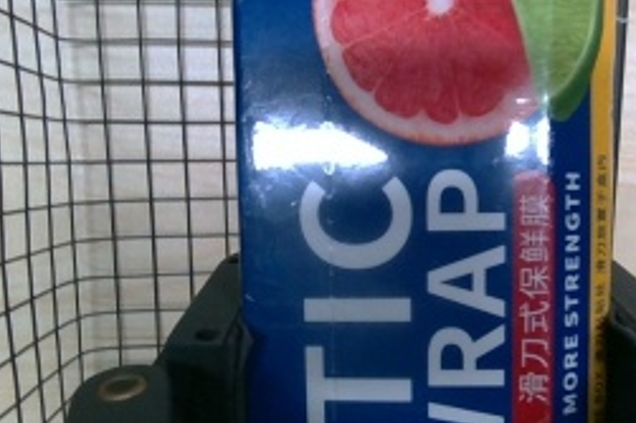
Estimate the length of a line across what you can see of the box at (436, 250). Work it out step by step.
True span ≈ 4.7 cm
Edges: (241, 250), (609, 250)
Span in pixels = 609 - 241 = 368 px
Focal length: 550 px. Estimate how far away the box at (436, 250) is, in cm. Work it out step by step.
Depth = focal length * true span / span in pixels = 550 * 4.7 / 368 = 7.0 cm
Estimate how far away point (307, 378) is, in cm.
6.9
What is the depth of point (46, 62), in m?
0.178
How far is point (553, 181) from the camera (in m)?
0.067
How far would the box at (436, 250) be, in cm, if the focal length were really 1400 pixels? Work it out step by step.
Depth = focal length * true span / span in pixels = 1400 * 4.7 / 368 = 17.9 cm
